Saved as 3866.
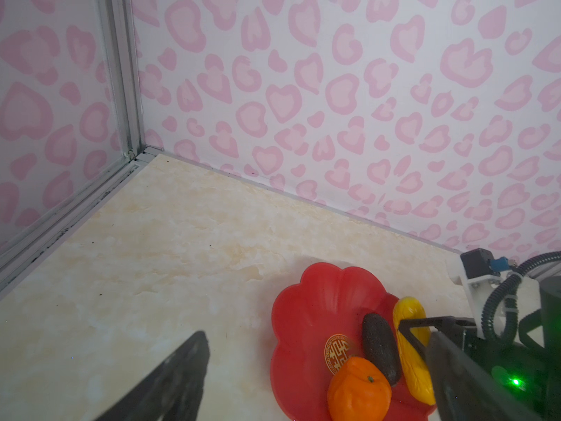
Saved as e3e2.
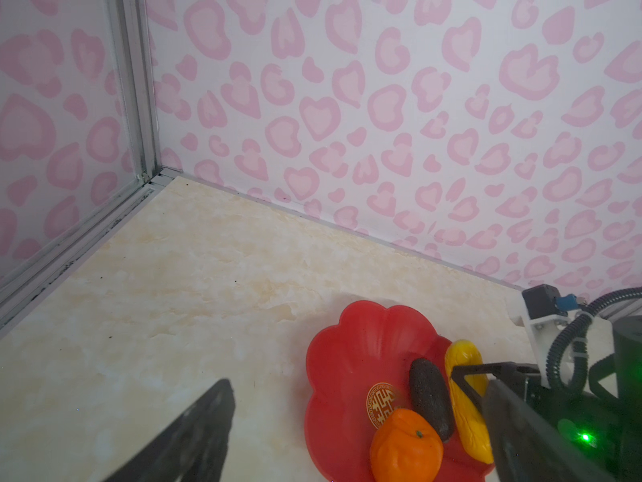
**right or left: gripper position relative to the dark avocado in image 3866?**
left

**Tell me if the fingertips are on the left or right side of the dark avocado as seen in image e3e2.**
left

